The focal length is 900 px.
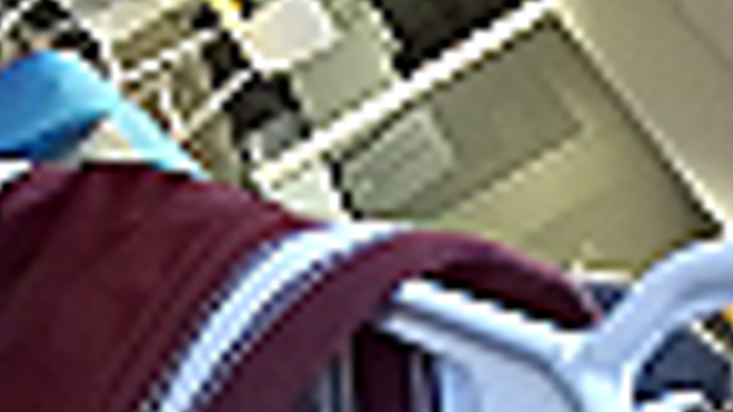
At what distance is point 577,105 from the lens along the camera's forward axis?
4054mm

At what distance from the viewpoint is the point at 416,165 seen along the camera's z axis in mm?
4243

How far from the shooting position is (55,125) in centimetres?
147.9

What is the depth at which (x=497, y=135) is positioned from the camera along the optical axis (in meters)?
4.13

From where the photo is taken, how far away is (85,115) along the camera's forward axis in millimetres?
1507

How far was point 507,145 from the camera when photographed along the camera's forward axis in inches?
161.83

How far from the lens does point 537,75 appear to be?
4113mm
